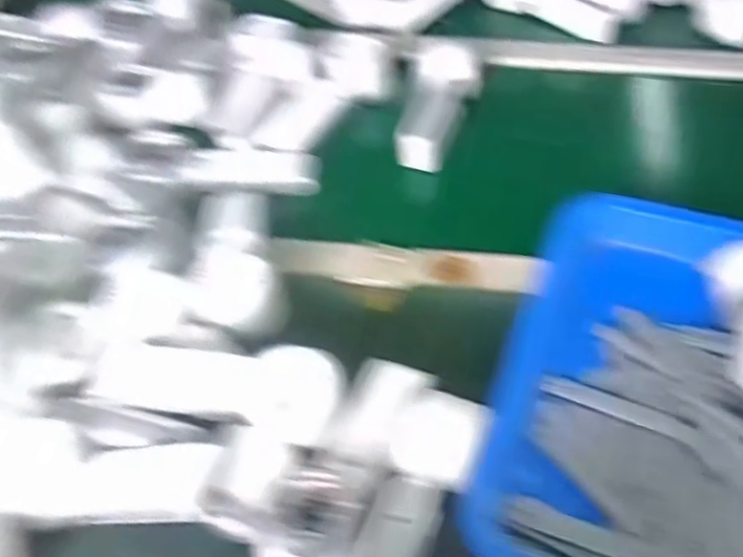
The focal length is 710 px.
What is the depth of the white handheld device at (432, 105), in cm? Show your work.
Edges: (451, 39), (427, 173)
Actual size ≈ 14.1 cm
Size in the image = √((451 − 427)² + (173 − 39)²) = 136 px
Depth = focal length × actual size ÷ size in the image = 710 × 14.1 ÷ 136 = 73.6 cm
